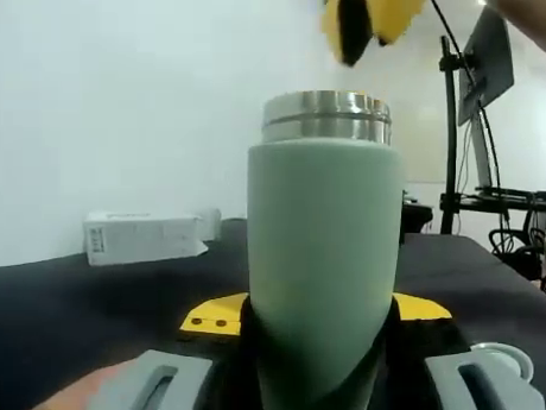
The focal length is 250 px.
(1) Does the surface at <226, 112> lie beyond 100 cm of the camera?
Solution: nope
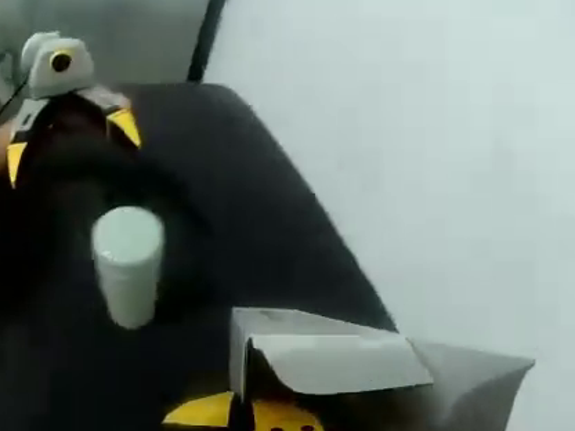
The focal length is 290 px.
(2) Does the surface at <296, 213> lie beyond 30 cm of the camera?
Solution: yep
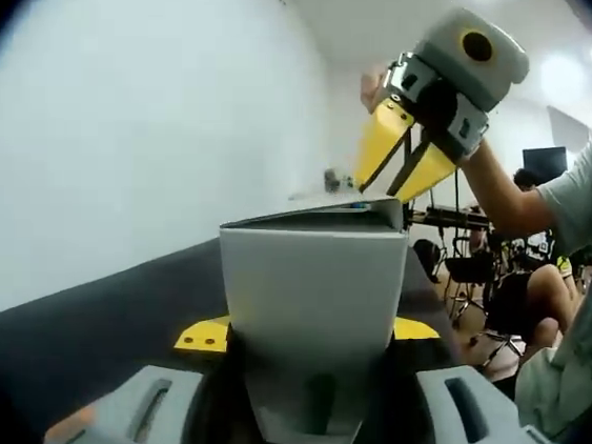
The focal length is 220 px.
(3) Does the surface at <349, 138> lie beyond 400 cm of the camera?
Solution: nope
